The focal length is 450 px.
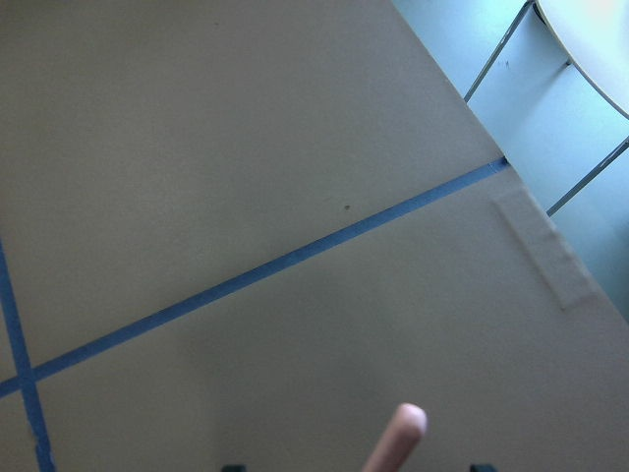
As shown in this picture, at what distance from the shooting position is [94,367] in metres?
0.313

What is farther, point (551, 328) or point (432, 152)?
point (432, 152)

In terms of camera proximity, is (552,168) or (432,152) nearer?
(432,152)

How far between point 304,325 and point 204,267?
8.6 cm

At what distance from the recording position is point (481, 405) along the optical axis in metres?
0.307

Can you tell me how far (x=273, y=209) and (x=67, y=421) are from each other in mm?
203

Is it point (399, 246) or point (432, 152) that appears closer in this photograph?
point (399, 246)

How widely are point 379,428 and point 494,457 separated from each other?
0.076m

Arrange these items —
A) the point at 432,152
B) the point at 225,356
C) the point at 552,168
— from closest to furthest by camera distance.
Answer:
the point at 225,356 → the point at 432,152 → the point at 552,168

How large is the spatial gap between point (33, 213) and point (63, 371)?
12.7 cm

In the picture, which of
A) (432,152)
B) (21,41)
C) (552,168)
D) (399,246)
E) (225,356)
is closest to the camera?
(225,356)

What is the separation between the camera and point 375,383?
0.311 m

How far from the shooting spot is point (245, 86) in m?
0.402

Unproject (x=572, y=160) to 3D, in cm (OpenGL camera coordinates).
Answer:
(78.8, 22.6, -139.4)

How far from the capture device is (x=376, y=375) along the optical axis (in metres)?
0.313

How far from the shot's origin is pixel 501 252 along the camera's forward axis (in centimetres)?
34.7

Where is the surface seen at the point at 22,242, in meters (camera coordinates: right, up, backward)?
(-0.224, -0.006, -0.347)

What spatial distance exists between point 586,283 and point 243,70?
33.2cm

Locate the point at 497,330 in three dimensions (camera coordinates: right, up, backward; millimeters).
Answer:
(130, -69, -325)

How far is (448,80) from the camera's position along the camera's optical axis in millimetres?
406

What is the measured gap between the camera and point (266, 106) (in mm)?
394

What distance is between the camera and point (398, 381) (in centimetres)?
31.2
